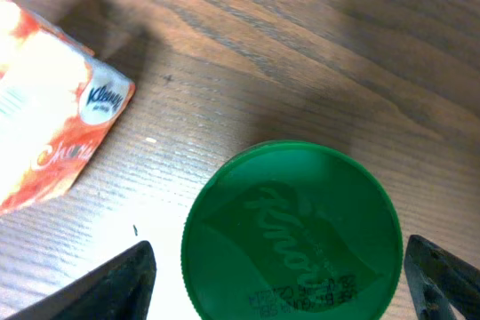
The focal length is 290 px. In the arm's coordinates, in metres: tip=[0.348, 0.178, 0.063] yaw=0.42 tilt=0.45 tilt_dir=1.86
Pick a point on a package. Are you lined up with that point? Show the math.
Package: pixel (62, 94)
Going straight down, the gripper lands at: (274, 264)
Offset right in the image ~ -0.080 m
Offset up in the image ~ 0.059 m
Image right, in the arm's axes = (cos(yaw), sin(yaw)) = (cos(0.42), sin(0.42)) = (0.913, 0.408)
Image up, in the arm's axes = (-sin(yaw), cos(yaw)) = (-0.408, 0.913)
Move = offset right * image right + offset up * image up = -0.080 * (0.913, 0.408) + 0.059 * (-0.408, 0.913) = (-0.097, 0.021) m
Goal = tip + move = (0.348, 0.178) + (-0.097, 0.021) = (0.251, 0.199) m
Length of the move = sqrt((-0.097)**2 + 0.021**2) = 0.099 m
Lined up (within 0.02 m)? 0.099 >= 0.02, so no
